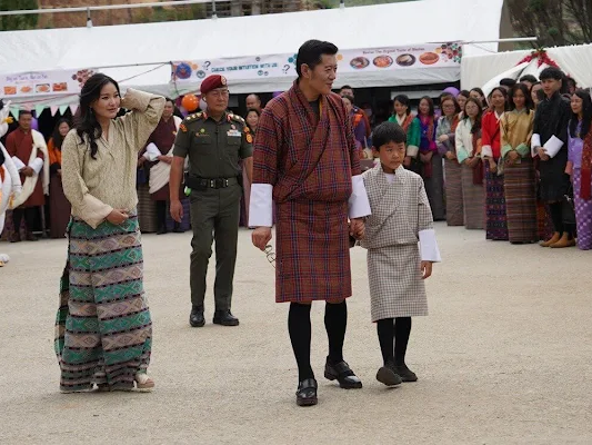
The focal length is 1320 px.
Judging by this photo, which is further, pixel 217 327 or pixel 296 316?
pixel 217 327

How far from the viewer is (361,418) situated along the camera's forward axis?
6.25 m

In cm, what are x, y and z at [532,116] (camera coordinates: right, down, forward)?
(265, -119, 1474)

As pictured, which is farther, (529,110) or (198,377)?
(529,110)

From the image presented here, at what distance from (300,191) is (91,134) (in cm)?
135

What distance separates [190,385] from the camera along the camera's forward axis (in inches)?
293

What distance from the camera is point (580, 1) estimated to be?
142ft

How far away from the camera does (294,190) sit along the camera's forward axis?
676cm

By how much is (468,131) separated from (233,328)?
27.4 feet

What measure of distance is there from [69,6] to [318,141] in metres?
52.5

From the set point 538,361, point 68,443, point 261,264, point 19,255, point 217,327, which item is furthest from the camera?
point 19,255

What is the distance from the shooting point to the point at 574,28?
163 feet

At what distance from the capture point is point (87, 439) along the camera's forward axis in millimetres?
6160

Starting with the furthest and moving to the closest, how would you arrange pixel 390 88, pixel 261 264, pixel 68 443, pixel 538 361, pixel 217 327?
pixel 390 88, pixel 261 264, pixel 217 327, pixel 538 361, pixel 68 443

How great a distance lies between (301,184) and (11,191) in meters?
10.2

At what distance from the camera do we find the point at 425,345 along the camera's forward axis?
8394 millimetres

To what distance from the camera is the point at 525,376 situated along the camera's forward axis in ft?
23.2

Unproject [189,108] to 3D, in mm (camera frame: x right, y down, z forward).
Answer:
(-1643, -1754, 20260)

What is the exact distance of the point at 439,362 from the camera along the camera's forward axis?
305 inches

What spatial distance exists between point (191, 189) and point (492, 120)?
6743 mm

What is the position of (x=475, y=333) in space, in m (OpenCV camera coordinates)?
(1.20, 0.74, 8.76)

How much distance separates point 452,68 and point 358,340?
12378mm

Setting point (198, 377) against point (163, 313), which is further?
point (163, 313)
